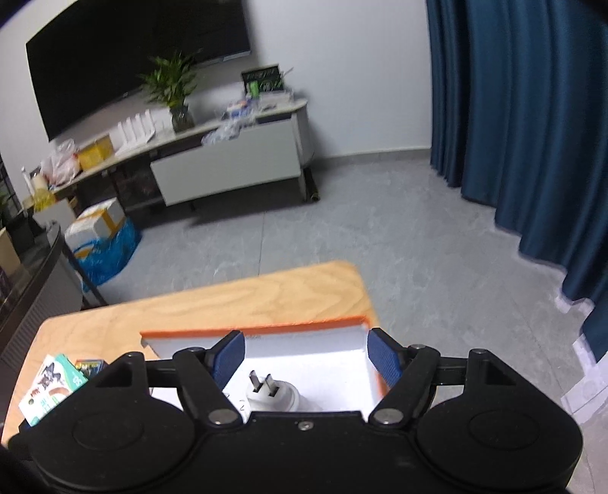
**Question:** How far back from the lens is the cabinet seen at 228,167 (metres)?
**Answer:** 1.040

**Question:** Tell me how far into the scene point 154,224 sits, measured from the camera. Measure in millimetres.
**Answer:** 1389

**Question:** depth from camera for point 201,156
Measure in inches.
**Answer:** 39.1

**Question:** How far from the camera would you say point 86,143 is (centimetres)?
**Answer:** 122.1

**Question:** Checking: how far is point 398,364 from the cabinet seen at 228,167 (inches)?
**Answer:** 43.0

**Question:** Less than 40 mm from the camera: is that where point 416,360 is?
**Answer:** No.

